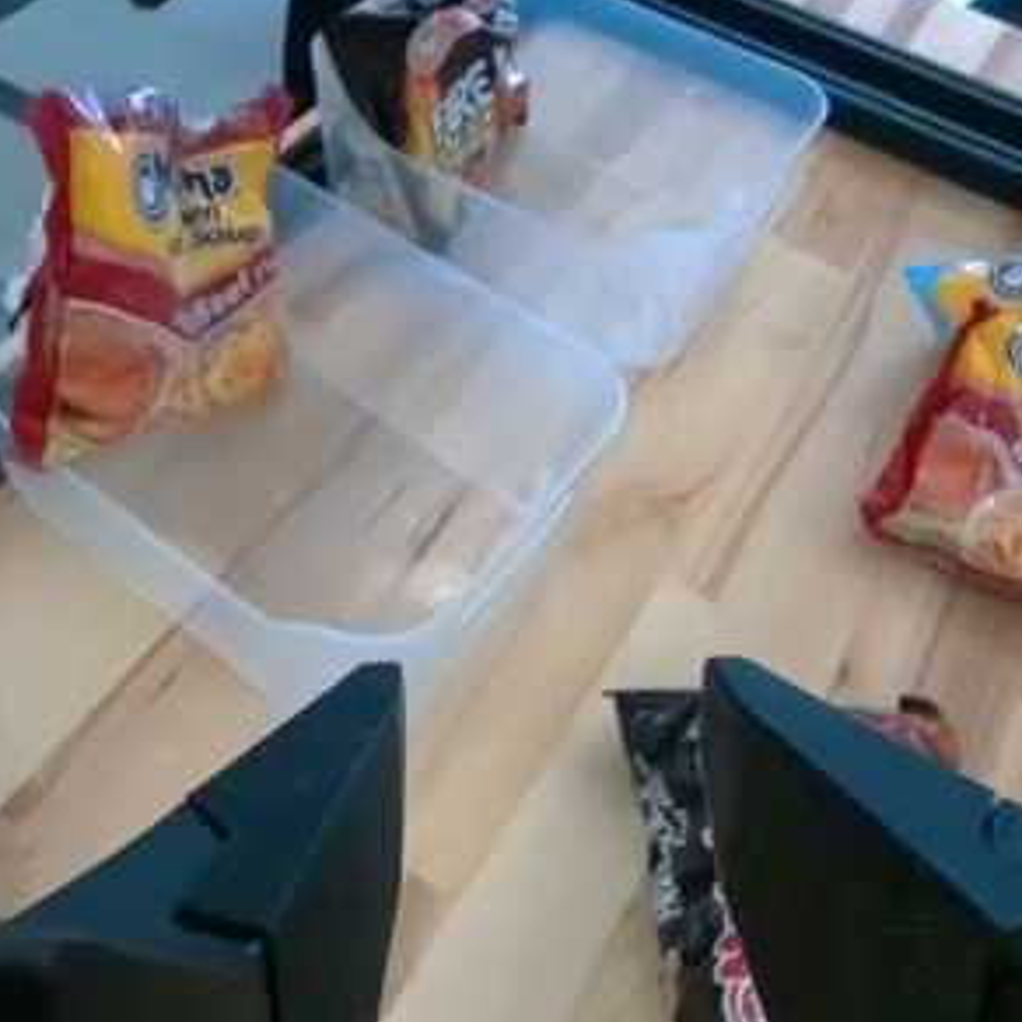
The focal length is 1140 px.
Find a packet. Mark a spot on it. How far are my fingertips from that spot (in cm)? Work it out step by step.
Where the fingertips would meet: at (548, 713), depth: about 11.0 cm
Packet: at (159, 348), depth: about 38.0 cm
Forward = object depth - fingertip depth = 38.0 - 11.0 = 27.0 cm
Right of the fingertips: about -10.5 cm
Down from the fingertips: about -7.5 cm
Total distance = sqrt(forward^2 + right^2 + down^2) = sqrt(27.0^2 + (-10.5)^2 + (-7.5)^2) = 29.9 cm
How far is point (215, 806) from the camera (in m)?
0.074
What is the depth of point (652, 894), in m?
0.343
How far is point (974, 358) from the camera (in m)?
0.459
